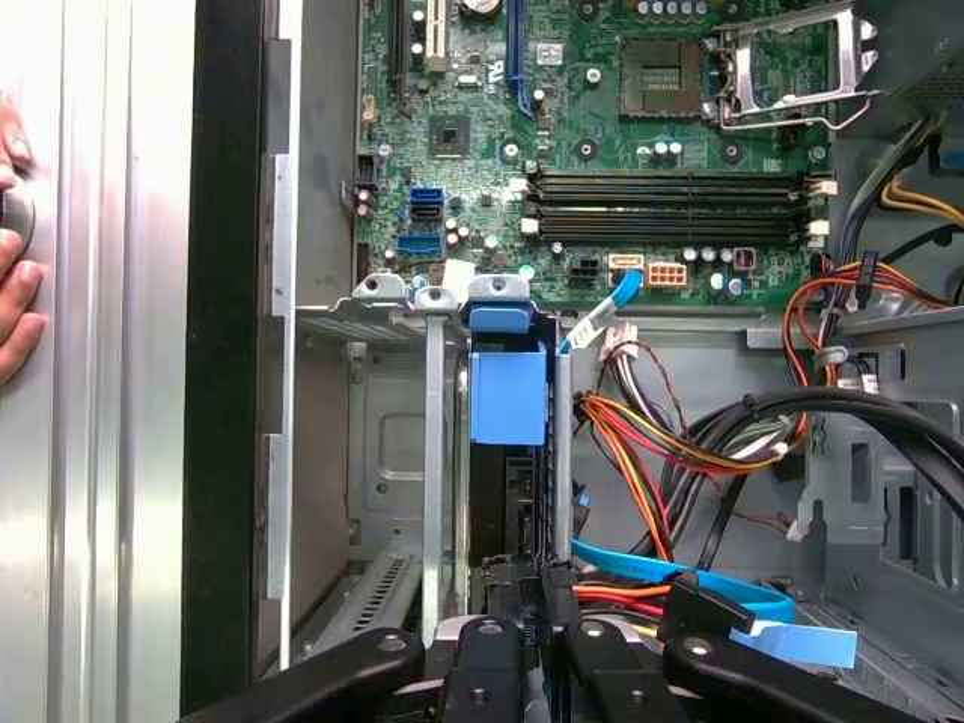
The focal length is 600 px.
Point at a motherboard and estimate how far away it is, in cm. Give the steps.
Pixel: (544, 142)
Opposite edges: (357, 153), (829, 153)
Apparent size = 829 - 357 = 472 px
True size ≈ 24.7 cm
Depth = focal length · true size / apparent size = 600 · 24.7 / 472 = 31.4 cm
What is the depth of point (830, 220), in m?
0.31
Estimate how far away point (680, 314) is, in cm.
31.8
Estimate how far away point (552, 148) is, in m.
0.31
